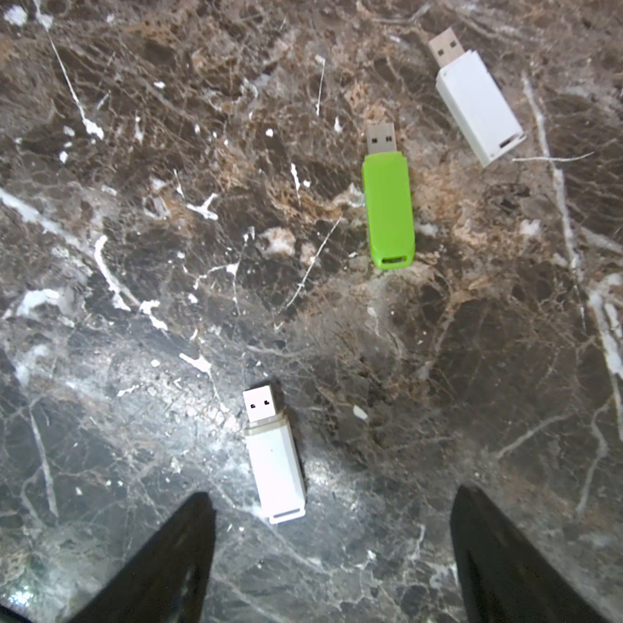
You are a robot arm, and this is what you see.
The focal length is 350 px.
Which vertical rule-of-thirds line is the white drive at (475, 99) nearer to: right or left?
Right.
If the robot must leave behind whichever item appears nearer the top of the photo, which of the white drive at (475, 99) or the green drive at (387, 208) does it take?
The green drive.
